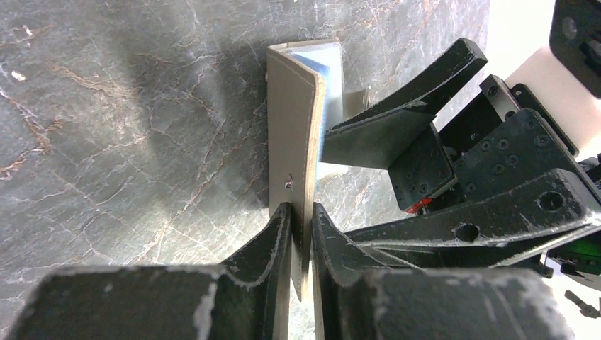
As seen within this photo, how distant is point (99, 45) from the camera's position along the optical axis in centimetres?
12.1

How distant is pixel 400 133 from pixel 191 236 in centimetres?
14.1

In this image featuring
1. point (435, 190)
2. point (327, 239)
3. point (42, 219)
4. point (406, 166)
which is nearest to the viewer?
point (327, 239)

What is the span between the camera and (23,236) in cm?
11.5

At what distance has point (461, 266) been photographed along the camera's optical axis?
0.514 feet

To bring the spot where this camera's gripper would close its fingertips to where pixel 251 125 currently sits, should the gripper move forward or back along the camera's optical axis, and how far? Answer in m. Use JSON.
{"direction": "forward", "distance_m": 0.036}

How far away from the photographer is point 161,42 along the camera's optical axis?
138 mm

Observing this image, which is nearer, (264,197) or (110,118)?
(110,118)

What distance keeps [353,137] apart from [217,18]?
10.1cm

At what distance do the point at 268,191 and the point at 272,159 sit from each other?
0.118 ft

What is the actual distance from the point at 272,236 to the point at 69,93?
0.10 meters

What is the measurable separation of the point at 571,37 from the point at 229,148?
0.17 metres

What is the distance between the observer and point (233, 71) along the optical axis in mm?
168

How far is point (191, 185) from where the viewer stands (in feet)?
0.54

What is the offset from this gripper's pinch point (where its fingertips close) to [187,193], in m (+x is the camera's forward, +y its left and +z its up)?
(0.013, 0.061, 0.007)

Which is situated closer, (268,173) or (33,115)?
(33,115)

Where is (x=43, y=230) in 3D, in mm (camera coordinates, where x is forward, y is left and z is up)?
(119, 103, -23)

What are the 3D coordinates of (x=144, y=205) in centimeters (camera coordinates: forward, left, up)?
(14.6, 7.7, -1.6)

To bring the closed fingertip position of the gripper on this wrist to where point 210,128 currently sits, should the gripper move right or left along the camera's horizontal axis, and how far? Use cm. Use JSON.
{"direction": "left", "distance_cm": 4.9}

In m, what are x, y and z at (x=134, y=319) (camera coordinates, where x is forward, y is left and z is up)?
(0.031, 0.018, -0.015)

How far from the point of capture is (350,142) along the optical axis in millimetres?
197

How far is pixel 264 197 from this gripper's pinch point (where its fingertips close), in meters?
0.06

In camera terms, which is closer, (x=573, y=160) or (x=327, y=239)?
(x=327, y=239)

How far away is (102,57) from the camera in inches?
4.82

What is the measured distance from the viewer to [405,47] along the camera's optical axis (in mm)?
311

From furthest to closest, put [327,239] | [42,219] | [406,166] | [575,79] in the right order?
[406,166], [575,79], [42,219], [327,239]

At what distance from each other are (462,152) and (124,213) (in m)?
0.19
